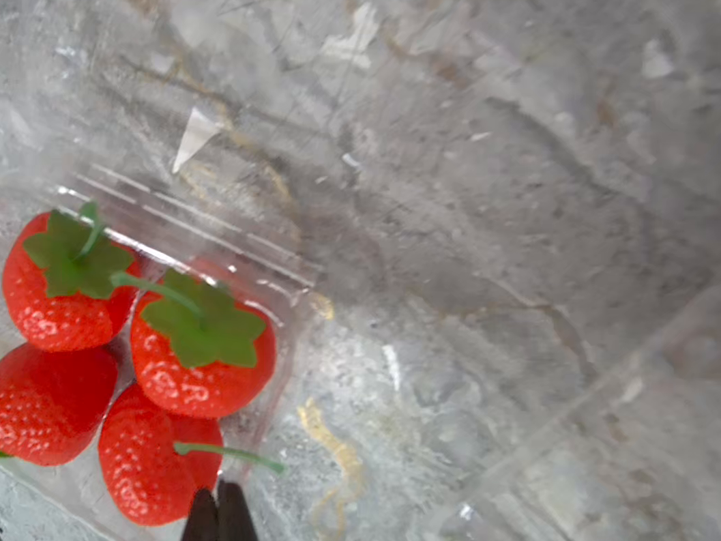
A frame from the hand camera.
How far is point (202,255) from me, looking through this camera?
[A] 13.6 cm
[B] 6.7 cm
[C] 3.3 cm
[A] 13.6 cm
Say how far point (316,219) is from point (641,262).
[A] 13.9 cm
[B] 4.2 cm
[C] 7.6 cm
[C] 7.6 cm
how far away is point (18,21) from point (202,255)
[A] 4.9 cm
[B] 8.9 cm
[B] 8.9 cm
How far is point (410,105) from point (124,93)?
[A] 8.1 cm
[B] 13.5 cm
[A] 8.1 cm
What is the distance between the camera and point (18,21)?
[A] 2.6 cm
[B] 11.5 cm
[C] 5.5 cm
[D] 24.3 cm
[B] 11.5 cm
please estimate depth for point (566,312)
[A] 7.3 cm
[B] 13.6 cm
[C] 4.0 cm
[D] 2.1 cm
[B] 13.6 cm
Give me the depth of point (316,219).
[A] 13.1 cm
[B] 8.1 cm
[A] 13.1 cm
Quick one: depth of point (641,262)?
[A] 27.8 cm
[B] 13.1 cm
[B] 13.1 cm
